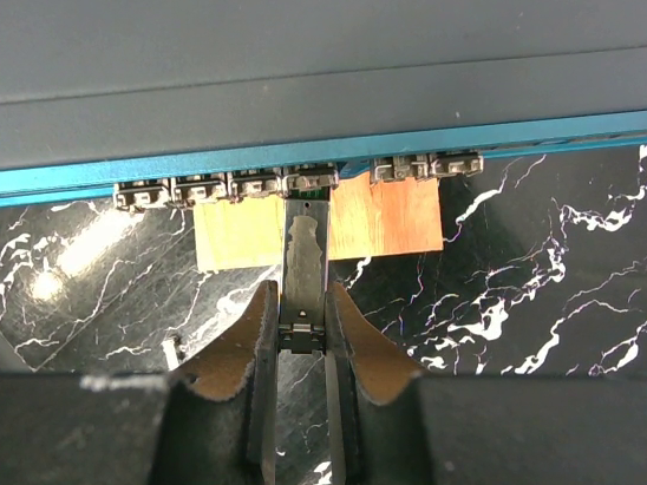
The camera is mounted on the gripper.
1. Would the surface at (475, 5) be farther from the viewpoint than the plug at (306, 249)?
no
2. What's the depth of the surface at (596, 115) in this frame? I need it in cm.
Close to 11.6 centimetres.
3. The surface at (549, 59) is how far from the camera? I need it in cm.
Maybe 11.4 centimetres.
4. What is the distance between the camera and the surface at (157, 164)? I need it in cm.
10.7 centimetres or so.
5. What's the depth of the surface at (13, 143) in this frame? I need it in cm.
Looks like 10.3 centimetres.
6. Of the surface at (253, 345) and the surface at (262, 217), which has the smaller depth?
The surface at (253, 345).
